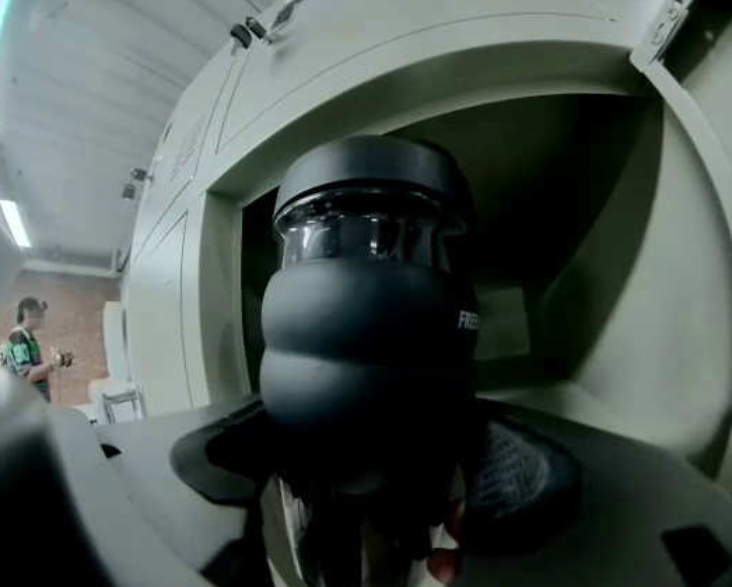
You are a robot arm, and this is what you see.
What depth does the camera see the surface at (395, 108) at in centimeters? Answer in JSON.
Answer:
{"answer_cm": 7.7}
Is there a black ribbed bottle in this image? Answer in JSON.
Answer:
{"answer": true}
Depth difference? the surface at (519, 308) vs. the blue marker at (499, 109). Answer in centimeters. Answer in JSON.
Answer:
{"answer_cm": null}
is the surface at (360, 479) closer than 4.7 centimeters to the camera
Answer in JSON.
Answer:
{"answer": false}
